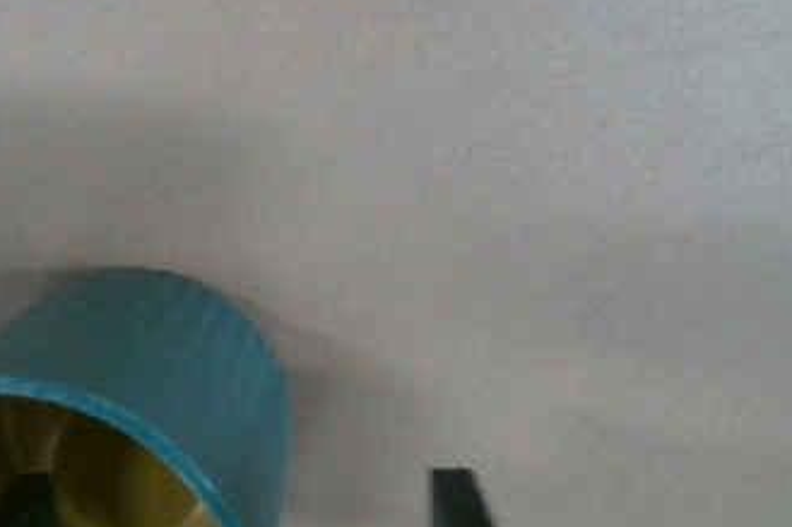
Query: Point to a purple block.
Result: not in frame
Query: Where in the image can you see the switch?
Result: not in view
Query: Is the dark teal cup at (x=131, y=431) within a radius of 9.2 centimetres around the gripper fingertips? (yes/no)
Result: yes
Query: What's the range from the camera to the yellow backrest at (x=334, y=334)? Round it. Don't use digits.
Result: no yellow backrest visible
